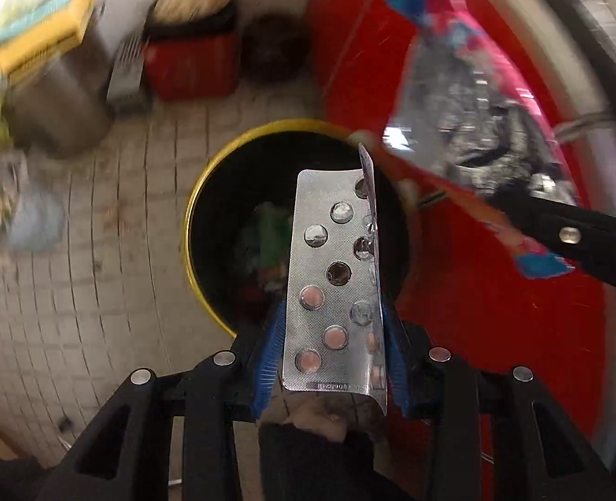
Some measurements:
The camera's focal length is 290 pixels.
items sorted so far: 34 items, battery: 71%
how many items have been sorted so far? 34 items have been sorted so far.
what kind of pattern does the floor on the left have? a grid of small square tiles
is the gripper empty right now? no, it's holding something
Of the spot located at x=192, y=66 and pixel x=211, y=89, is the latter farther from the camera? Yes
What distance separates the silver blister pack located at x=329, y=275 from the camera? 13.1 cm
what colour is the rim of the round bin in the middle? the rim is yellow.
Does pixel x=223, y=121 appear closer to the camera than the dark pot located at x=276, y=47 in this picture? No
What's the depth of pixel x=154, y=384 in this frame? 6.9 cm
